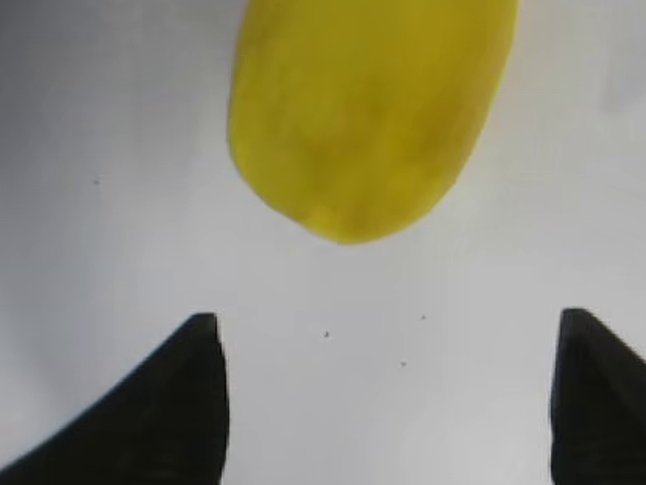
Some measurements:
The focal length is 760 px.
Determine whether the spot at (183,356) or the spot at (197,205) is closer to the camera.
The spot at (183,356)
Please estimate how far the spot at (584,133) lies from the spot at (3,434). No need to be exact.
216mm
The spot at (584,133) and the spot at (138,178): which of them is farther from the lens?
The spot at (138,178)
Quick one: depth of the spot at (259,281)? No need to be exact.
219mm
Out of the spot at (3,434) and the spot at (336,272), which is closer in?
The spot at (336,272)
